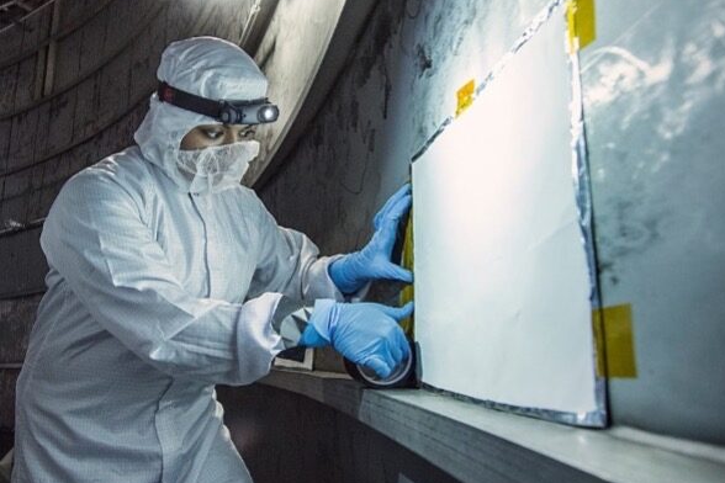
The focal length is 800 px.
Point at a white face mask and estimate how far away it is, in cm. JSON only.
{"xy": [216, 165], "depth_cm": 152.1}
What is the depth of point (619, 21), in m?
0.808
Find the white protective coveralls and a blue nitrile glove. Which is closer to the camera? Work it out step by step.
White protective coveralls: pixel (151, 377), depth: about 141.6 cm
Blue nitrile glove: pixel (360, 333), depth: about 120.7 cm
Compare the depths: 120.7 < 141.6
Closer to the camera: blue nitrile glove
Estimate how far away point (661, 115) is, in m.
0.759
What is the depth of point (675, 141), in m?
0.745
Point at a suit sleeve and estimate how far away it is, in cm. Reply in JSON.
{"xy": [152, 290], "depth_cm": 126.1}
